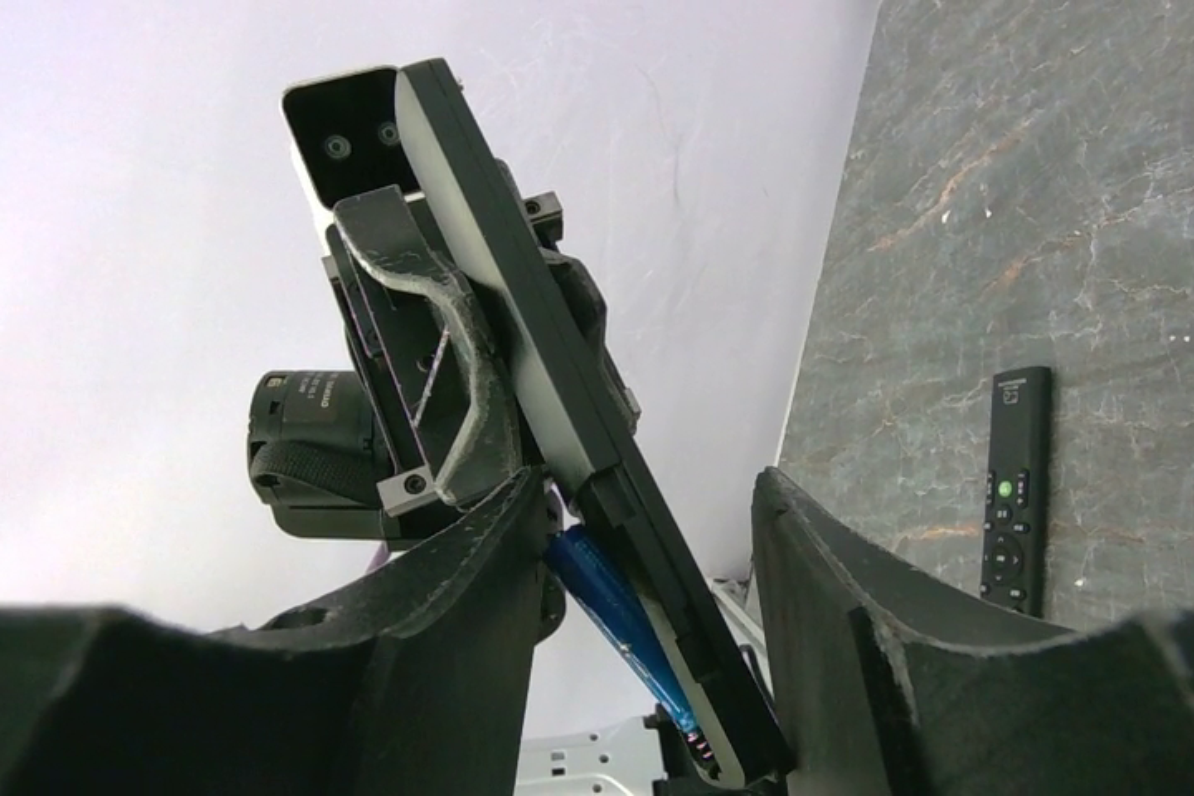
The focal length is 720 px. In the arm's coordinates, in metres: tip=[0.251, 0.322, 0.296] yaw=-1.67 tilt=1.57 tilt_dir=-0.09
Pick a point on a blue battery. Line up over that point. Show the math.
Blue battery: pixel (607, 607)
Where the gripper would land: (648, 480)
Error right in the image ≈ -0.002 m
Error up in the image ≈ -0.027 m
Image right, in the arm's axes = (cos(yaw), sin(yaw)) = (cos(-1.67), sin(-1.67)) = (-0.099, -0.995)
Image up, in the arm's axes = (-sin(yaw), cos(yaw)) = (0.995, -0.099)
Move = error right × image right + error up × image up = -0.002 × (-0.099, -0.995) + (-0.027) × (0.995, -0.099) = (-0.027, 0.005) m
Goal = tip + move = (0.251, 0.322) + (-0.027, 0.005) = (0.224, 0.327) m
Distance to move = √((-0.027)² + 0.005²) = 0.027 m
Lined up before the move (within 0.02 m)? 0.027 ≥ 0.02, so no
